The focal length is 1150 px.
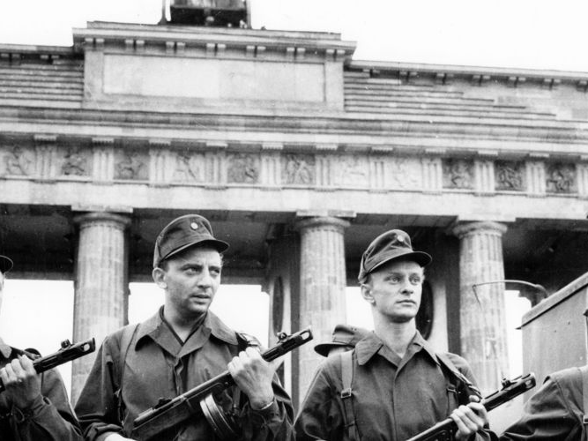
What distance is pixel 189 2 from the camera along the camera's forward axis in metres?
37.6

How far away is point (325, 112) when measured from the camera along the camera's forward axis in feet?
116

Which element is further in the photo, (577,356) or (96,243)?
(96,243)

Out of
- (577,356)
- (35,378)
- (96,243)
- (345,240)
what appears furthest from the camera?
(345,240)

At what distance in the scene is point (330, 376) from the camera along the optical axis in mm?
6592

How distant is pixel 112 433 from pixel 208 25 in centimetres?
3207

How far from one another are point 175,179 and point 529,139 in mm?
10896

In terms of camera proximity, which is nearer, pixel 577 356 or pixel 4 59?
pixel 577 356

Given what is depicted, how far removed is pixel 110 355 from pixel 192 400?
708 mm

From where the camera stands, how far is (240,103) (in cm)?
3561

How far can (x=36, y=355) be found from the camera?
6.69 meters

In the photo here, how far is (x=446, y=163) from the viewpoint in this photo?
35473 millimetres

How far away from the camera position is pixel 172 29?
3579cm

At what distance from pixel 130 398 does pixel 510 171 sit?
30.4 m

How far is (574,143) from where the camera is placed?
35.5 metres

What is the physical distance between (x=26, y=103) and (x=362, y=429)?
28.5m

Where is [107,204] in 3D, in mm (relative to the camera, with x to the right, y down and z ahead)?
(-5446, -475, 33461)

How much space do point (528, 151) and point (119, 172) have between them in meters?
12.5

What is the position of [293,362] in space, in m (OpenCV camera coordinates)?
(-0.03, 4.28, 34.78)

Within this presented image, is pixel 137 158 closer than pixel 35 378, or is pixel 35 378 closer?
pixel 35 378

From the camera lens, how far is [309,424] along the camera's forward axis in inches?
254

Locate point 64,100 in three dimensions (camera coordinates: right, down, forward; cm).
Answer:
(-691, -360, 3461)

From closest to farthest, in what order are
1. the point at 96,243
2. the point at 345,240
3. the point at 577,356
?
the point at 577,356 → the point at 96,243 → the point at 345,240
